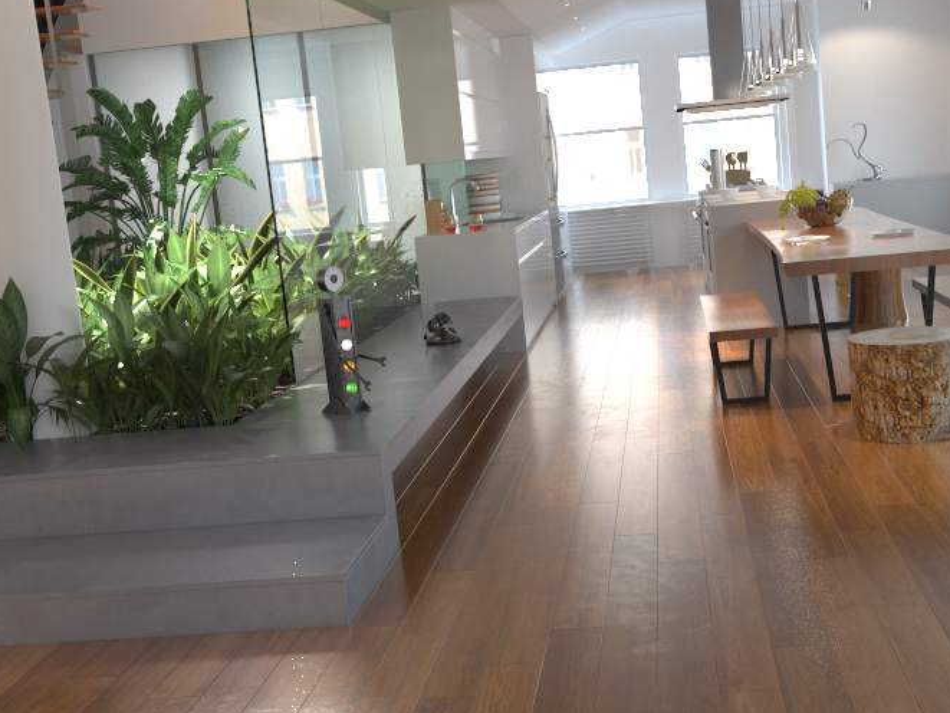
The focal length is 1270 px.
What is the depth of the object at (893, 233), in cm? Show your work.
Endpoints: (871, 235), (915, 231)
Actual size ≈ 21.9 cm
Size in pixels = sqrt((915 - 871)^2 + (235 - 231)^2) = 44 px
Distance from the camera = focal length * actual size / size in pixels = 1270 * 21.9 / 44 = 632.1 cm
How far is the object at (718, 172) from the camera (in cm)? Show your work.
Endpoints: (715, 148), (719, 192)
Actual size ≈ 35.6 cm
Size in pixels = sqrt((719 - 715)^2 + (192 - 148)^2) = 44 px
Distance from the camera = focal length * actual size / size in pixels = 1270 * 35.6 / 44 = 1027.5 cm
